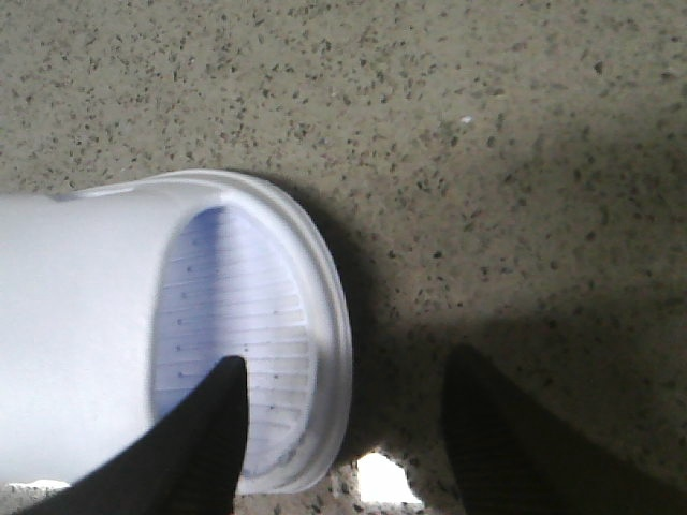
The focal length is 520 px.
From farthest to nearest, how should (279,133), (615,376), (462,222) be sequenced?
(279,133), (462,222), (615,376)

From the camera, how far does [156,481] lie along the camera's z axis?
0.228 ft

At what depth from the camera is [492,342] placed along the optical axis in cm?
14.1

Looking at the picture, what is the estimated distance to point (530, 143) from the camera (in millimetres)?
147

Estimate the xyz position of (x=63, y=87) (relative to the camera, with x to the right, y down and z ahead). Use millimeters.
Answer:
(-124, -70, 232)

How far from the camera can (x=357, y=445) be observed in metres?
0.152

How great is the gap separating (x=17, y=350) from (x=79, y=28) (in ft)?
0.522

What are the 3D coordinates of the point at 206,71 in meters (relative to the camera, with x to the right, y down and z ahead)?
(-0.054, -0.067, 0.201)

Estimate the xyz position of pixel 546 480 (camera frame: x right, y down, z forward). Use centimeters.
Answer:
(2.5, 2.9, 6.6)

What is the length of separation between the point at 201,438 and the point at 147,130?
15.8cm

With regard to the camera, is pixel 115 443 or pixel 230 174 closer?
pixel 115 443

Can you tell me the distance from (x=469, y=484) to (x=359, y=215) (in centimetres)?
8.7

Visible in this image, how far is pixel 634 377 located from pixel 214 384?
0.098 m

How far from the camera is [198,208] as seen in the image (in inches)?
6.09

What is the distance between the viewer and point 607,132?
5.49 inches

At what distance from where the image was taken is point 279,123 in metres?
0.183

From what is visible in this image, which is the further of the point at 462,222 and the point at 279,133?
the point at 279,133

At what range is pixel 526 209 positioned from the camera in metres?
0.144

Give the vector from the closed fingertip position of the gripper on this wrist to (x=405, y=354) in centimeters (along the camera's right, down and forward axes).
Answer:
(1.6, -0.1, 3.4)

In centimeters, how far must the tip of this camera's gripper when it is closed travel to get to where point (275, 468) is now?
3.4

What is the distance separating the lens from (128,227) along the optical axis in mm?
149

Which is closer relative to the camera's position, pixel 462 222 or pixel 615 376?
pixel 615 376

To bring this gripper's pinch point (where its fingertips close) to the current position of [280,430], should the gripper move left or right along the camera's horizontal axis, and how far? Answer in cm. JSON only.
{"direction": "left", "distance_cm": 1.8}

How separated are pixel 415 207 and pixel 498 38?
0.055 m

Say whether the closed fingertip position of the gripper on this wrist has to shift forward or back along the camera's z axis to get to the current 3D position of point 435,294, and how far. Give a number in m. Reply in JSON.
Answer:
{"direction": "forward", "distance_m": 0.033}

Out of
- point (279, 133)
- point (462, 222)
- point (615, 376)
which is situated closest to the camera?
point (615, 376)

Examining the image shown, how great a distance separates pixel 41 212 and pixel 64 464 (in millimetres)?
72
